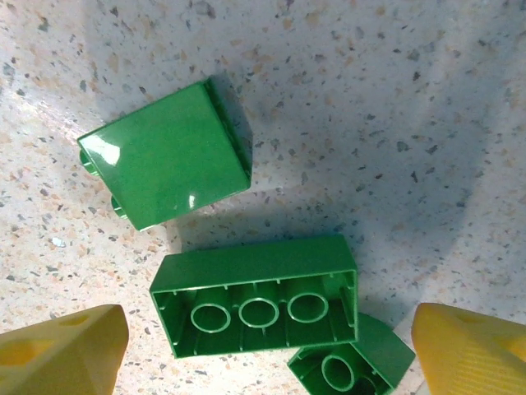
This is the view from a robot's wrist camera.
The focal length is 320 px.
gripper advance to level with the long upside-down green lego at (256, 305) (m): 0.014
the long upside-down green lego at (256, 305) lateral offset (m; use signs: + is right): -0.004
